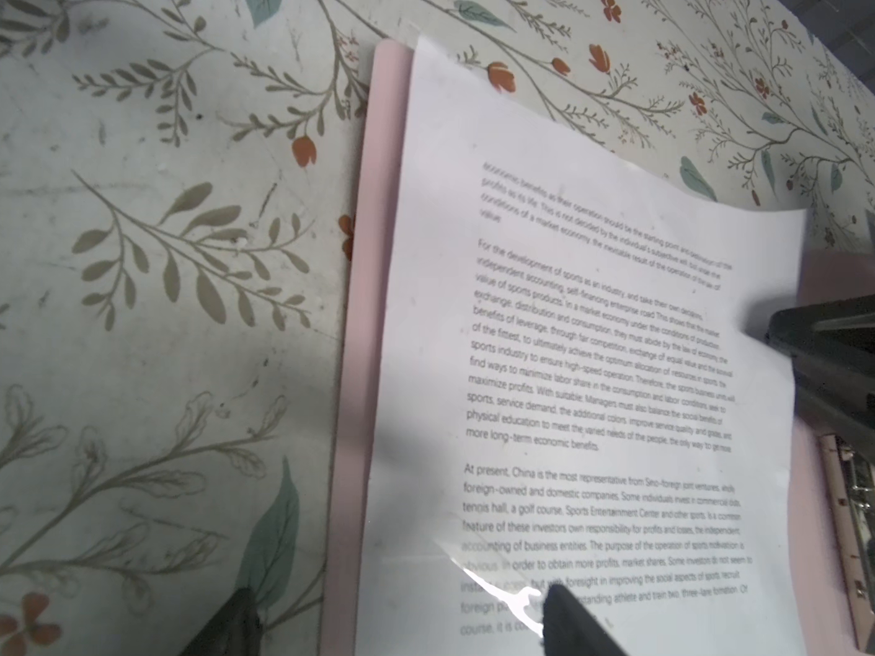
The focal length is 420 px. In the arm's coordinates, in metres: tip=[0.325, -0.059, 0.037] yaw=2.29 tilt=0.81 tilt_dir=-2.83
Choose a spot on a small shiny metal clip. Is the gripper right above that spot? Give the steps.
Small shiny metal clip: pixel (867, 566)
Spot straight below the gripper: (360, 590)
Gap right in the picture ≈ 0.252 m
Gap up in the picture ≈ -0.008 m (as if seen from straight overhead; perspective puts the point's pixel above the landing spot)
Picture right, in the arm's axes = (cos(yaw), sin(yaw)) = (cos(2.29), sin(2.29)) = (-0.659, 0.752)
Picture up, in the arm's axes = (-sin(yaw), cos(yaw)) = (-0.752, -0.659)
Move = gap right × picture right + gap up × picture up = 0.252 × (-0.659, 0.752) + (-0.008) × (-0.752, -0.659) = (-0.160, 0.195) m
Goal = tip + move = (0.325, -0.059) + (-0.160, 0.195) = (0.165, 0.136) m
Distance to move = √((-0.160)² + 0.195²) = 0.252 m
Lined up (within 0.02 m)? 0.252 ≥ 0.02, so no
